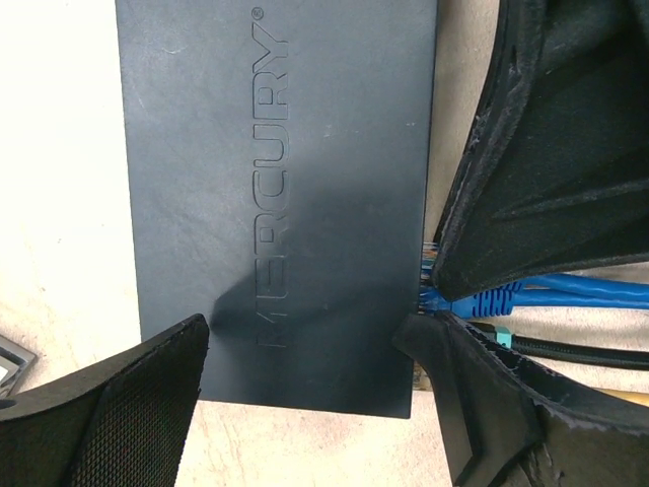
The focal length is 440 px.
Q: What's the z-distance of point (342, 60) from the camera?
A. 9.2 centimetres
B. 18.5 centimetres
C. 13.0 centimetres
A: C
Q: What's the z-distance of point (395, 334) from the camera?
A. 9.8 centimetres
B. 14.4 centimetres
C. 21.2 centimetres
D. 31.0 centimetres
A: B
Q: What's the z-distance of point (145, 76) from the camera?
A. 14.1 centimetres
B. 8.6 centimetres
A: A
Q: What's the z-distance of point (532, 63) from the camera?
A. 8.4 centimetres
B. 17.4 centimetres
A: A
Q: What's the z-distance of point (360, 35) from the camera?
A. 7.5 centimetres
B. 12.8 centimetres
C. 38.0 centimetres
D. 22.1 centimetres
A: B
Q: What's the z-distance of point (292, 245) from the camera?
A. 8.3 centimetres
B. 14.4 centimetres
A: B
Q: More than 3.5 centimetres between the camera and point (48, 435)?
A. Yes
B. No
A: A
